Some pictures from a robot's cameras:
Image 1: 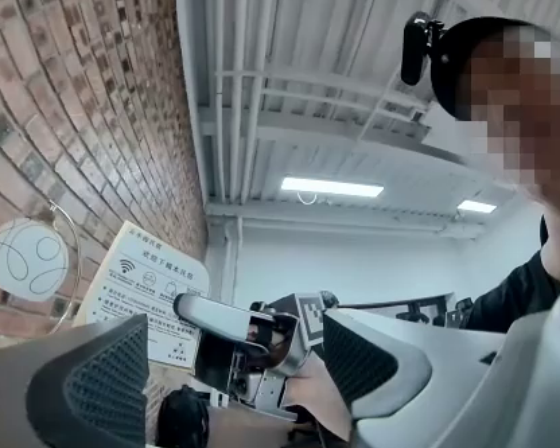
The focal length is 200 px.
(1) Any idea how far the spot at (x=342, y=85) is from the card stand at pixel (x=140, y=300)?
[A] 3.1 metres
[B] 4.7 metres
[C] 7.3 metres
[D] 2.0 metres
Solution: D
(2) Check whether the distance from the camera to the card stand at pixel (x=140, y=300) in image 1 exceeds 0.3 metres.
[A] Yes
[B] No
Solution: B
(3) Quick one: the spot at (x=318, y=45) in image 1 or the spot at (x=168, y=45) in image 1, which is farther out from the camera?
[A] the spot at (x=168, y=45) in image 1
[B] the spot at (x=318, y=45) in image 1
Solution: B
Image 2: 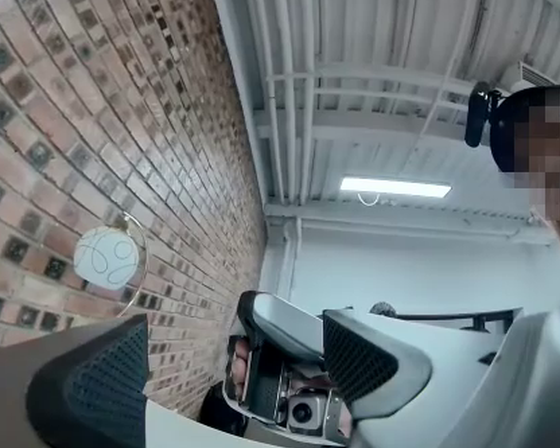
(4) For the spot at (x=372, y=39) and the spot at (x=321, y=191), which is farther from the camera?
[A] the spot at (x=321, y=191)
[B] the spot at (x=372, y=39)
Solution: A
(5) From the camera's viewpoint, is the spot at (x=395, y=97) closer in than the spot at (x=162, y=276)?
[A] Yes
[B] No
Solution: B
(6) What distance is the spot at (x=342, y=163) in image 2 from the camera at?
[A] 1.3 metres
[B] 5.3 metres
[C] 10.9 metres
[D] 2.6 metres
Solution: D
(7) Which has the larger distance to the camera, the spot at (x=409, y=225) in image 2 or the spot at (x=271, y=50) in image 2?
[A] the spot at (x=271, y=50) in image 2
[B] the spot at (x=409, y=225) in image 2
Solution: B
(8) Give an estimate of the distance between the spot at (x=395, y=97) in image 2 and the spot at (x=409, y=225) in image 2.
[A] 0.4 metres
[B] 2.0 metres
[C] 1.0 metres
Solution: B
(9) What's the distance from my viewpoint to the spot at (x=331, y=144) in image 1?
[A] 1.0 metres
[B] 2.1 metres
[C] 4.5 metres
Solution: B
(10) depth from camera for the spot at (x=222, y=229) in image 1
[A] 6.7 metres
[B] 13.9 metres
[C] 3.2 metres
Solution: C
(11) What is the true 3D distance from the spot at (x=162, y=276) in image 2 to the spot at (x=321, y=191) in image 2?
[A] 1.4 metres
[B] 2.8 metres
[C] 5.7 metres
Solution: B
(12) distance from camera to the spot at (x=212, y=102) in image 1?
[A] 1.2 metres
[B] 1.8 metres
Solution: B
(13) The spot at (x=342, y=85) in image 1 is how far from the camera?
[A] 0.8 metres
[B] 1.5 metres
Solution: B
